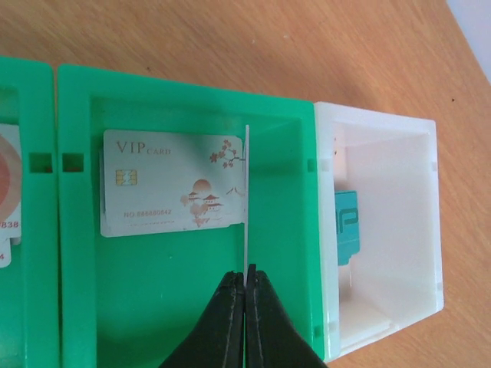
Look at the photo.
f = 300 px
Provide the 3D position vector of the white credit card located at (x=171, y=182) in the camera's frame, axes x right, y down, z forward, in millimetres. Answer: (-44, 0, 183)
